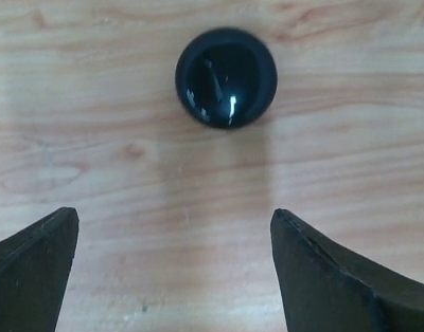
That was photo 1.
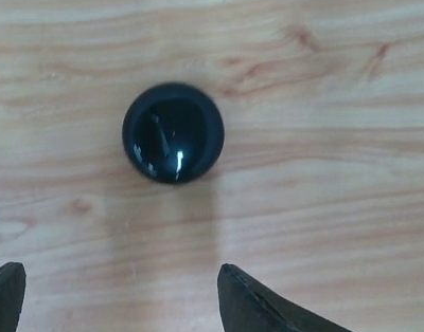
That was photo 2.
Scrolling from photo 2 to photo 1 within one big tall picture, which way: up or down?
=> down
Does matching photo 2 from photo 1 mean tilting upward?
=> yes
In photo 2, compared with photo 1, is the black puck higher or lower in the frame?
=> lower
